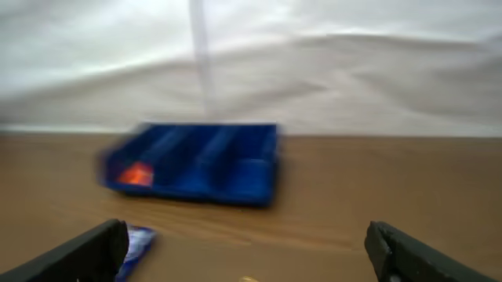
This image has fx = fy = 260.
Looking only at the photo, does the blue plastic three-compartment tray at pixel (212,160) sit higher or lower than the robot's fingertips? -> The blue plastic three-compartment tray at pixel (212,160) is higher in the photo.
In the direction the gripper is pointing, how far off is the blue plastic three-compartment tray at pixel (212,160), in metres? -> Looks like 0.262 metres.
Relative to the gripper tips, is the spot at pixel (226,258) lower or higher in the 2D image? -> In the 2D image, the spot at pixel (226,258) appears lower than the gripper tips.
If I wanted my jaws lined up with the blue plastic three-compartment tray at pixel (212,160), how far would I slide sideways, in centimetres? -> Looks like 6.3 centimetres to the left.
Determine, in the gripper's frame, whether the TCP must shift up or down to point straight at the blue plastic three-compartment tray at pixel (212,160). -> It's down in the gripper's frame.
